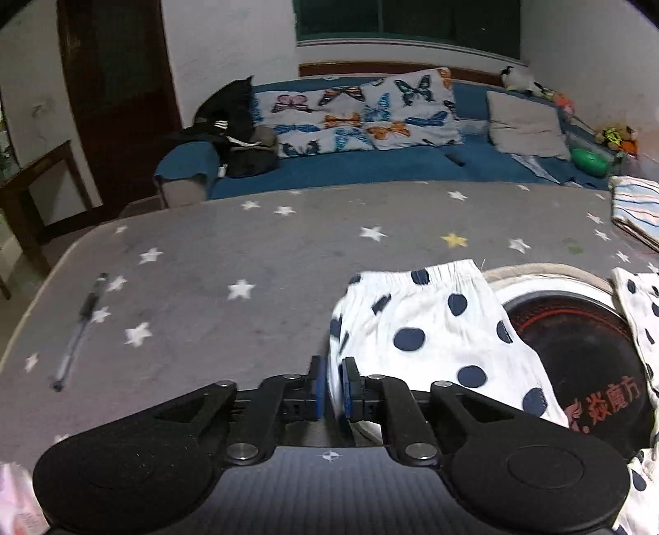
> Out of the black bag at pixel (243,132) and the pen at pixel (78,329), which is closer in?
The pen
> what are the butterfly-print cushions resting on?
They are on the blue sofa.
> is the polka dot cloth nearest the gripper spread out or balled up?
mostly spread out
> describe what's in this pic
A gripper's black jaws reach over a grey star-patterned tablecloth with white polka dot fabric, a pen and a round black item with red writing, while a blue sofa with cushions, a black bag and some toys sits behind.
